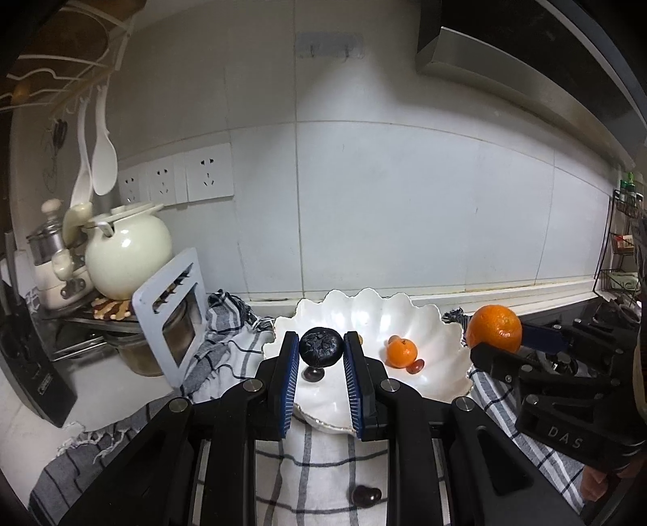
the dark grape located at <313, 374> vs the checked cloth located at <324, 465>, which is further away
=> dark grape
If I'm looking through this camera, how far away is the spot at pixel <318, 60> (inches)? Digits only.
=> 11.4
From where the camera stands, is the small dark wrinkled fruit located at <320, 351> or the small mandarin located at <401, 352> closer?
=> small dark wrinkled fruit
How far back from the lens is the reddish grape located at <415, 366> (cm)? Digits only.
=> 32.9
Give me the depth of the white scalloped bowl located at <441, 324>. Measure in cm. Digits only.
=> 35.9
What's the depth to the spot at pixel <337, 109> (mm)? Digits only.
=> 329
